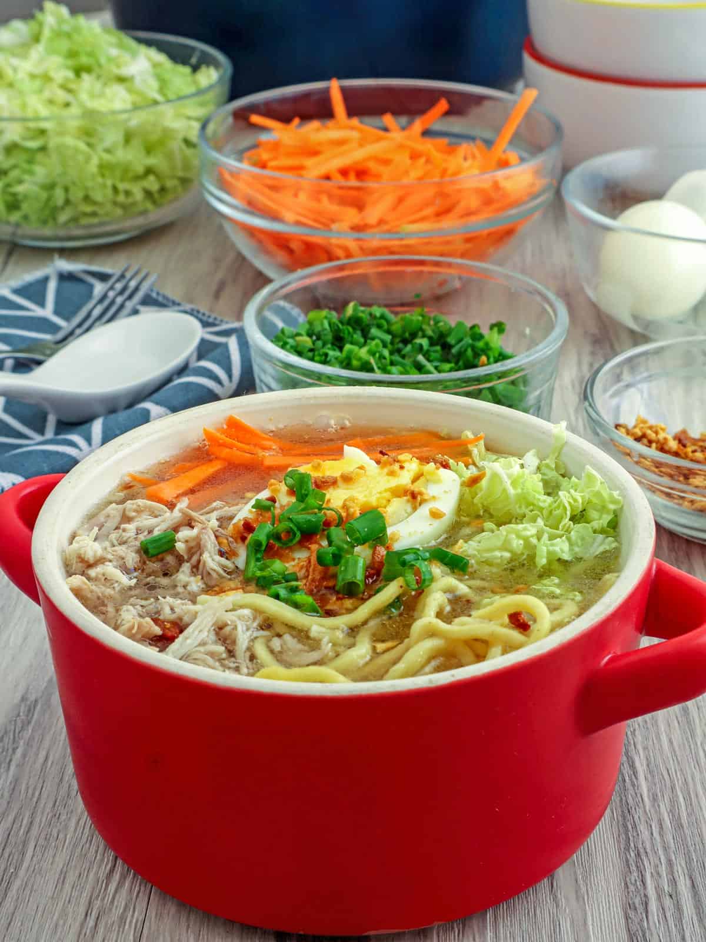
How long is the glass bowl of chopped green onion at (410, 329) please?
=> 117 mm
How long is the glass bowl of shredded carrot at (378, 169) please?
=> 153 mm
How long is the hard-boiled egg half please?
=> 58 mm
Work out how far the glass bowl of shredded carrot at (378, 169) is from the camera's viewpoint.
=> 726 mm
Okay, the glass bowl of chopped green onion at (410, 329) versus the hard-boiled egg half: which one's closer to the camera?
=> The hard-boiled egg half
